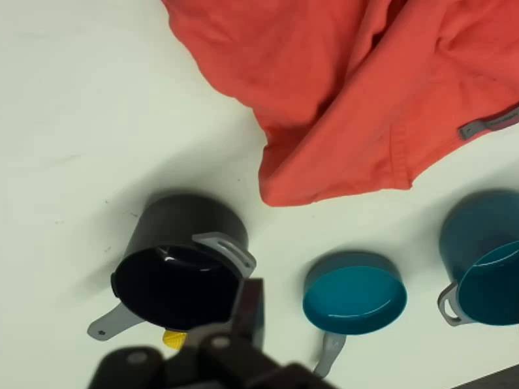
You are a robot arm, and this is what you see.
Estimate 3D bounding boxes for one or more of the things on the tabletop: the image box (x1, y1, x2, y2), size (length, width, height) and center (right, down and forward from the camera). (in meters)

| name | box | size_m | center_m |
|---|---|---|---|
| blue bowl | [302, 252, 407, 335] | [0.114, 0.113, 0.022] | [0.108, 0.110, 0.530] |

